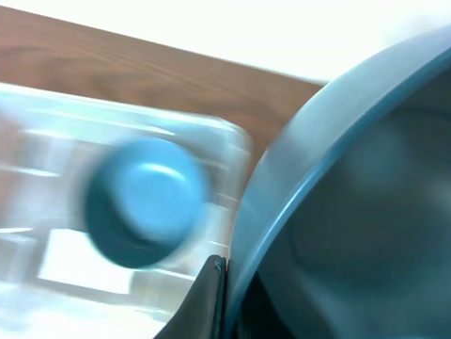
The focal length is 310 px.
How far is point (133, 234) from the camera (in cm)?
41.3
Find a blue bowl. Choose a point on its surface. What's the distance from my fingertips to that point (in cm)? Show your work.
Where the fingertips would meet: pixel (224, 280), depth ≈ 9.5 cm
Blue bowl: pixel (147, 187), depth ≈ 42.9 cm
Ahead = object depth - fingertip depth = 42.9 - 9.5 = 33.4 cm
Right of the fingertips ≈ -10.9 cm
Down from the fingertips ≈ -0.7 cm
Total distance = √(ahead² + right² + down²) = √(33.4² + (-10.9)² + (-0.7)²) = 35.1 cm
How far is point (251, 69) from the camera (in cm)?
53.8
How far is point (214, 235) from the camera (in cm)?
44.2
